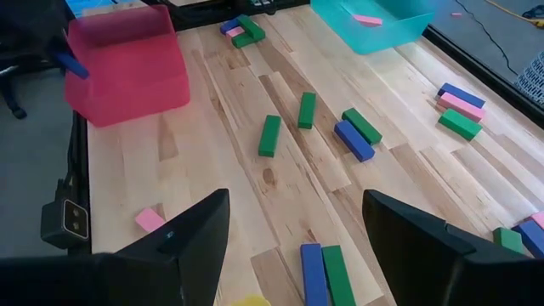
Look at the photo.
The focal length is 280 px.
**Question:** Measure the gap from the fingertips to the blue block at (350, 136). (in centimetres) Write numbers in words.
**Answer:** thirty-five centimetres

**Question:** Would the gripper still be short of the green block at (335, 269) after advancing 23 centimetres in the direction it points? True or false?
**Answer:** false

**Question:** Estimate the sideways and vertical offset of the green block at (335, 269) from the gripper's line of sight. (in centimetres) Write numbers in words.
**Answer:** right by six centimetres and down by nineteen centimetres

